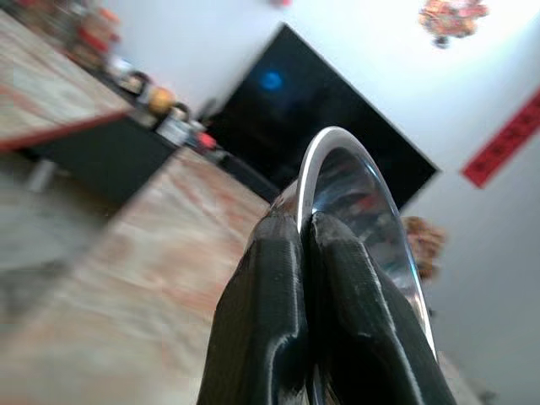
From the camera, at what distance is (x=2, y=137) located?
39.3 centimetres

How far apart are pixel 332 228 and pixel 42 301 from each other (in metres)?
0.254

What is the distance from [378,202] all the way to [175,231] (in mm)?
332

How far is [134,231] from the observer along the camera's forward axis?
1.334 feet

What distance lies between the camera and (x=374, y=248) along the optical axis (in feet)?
0.718

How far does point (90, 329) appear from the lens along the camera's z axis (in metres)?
0.255

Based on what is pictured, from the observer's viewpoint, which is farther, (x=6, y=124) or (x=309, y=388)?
(x=6, y=124)

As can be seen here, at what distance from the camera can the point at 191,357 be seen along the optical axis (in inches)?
11.80

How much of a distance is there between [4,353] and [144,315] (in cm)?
11.2

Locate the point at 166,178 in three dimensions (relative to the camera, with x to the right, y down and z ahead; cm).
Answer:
(-19.5, -4.4, 62.9)

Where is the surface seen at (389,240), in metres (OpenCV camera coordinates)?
(0.075, 0.025, 0.218)

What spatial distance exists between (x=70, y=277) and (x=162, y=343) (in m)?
0.095

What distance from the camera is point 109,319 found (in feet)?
0.900

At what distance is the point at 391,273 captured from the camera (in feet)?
0.707

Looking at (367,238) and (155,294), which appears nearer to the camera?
(367,238)

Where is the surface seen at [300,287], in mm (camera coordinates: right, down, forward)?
(5, 16, 64)

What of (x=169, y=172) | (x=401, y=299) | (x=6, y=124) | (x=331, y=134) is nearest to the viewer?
(x=401, y=299)

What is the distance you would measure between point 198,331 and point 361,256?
302 mm

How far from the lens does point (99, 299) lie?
0.932 feet

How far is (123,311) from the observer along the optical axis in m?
0.291

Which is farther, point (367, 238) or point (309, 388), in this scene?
point (367, 238)

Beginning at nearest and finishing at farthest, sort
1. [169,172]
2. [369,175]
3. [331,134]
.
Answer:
[331,134]
[369,175]
[169,172]

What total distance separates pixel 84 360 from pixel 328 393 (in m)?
0.228
